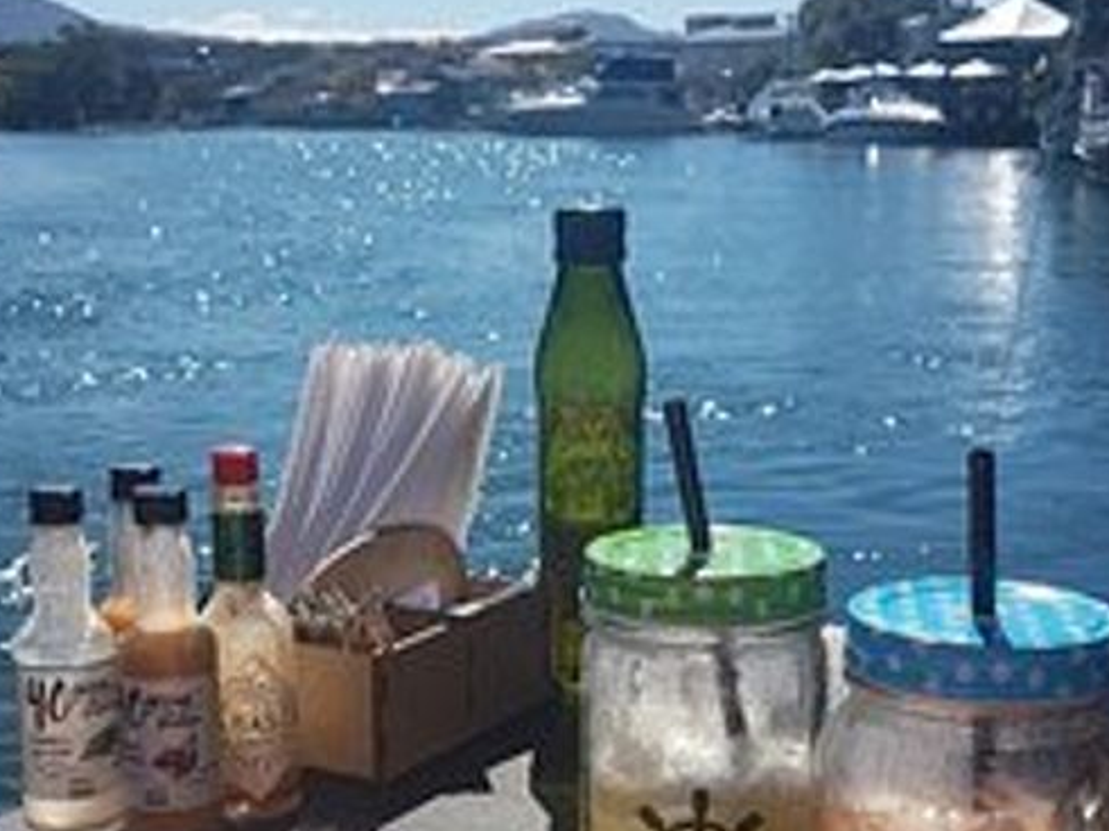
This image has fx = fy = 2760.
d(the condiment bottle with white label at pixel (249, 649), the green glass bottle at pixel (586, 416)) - 0.16 meters
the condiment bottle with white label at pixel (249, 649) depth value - 0.94 meters
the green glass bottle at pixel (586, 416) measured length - 0.18 meters
